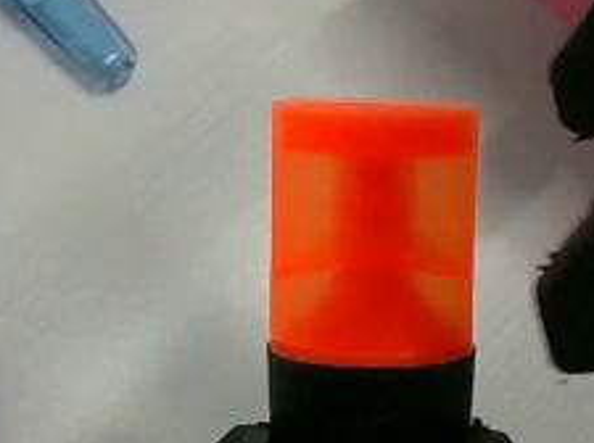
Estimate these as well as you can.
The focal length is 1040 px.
The orange cap — depth in cm?
12.6 cm.
Quick check: width of the orange cap in cm?
2.6 cm.
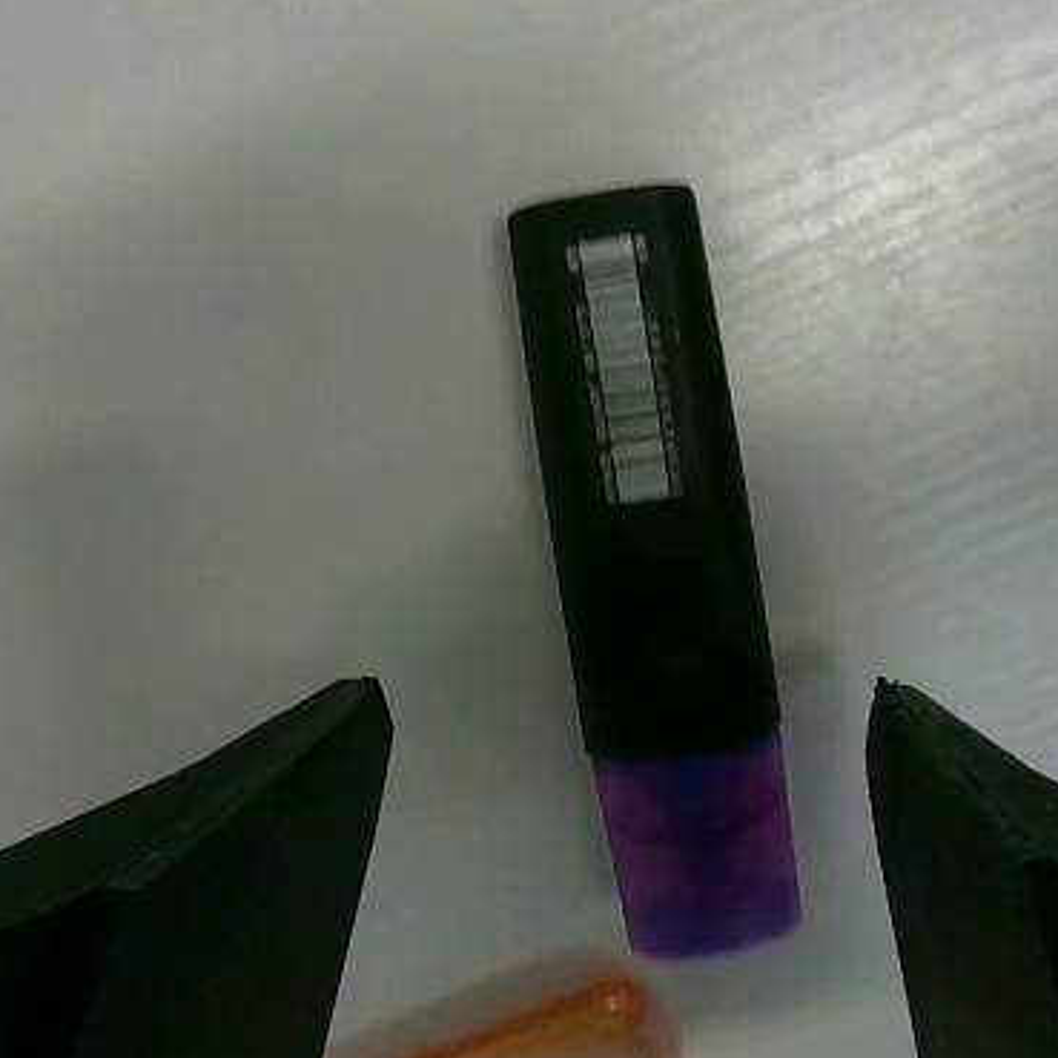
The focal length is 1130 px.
The purple highlighter — depth in cm?
14.6 cm.
Quick check: width of the purple highlighter in cm?
2.6 cm.
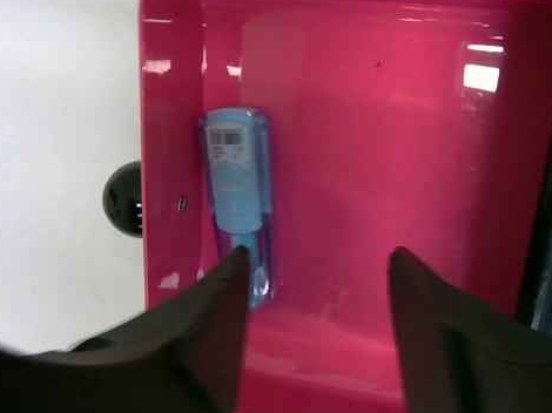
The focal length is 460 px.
The round black knob — depth in cm?
18.0 cm.
